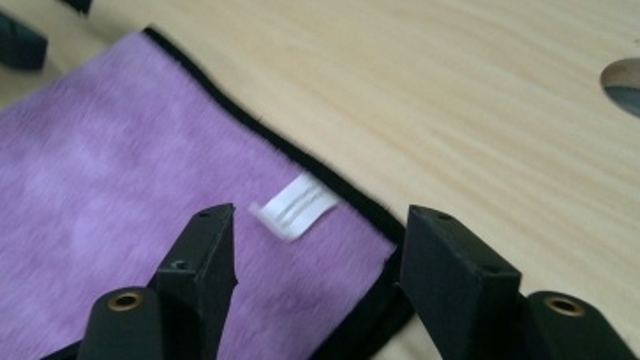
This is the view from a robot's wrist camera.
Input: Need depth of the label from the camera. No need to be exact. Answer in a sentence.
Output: The camera is 15 centimetres from the label.
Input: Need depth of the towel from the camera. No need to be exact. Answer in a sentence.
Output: The camera is 16 centimetres from the towel.
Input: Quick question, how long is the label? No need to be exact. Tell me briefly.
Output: around 3 centimetres
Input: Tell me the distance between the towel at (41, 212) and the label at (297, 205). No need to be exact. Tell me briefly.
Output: Best guess: 11 centimetres.
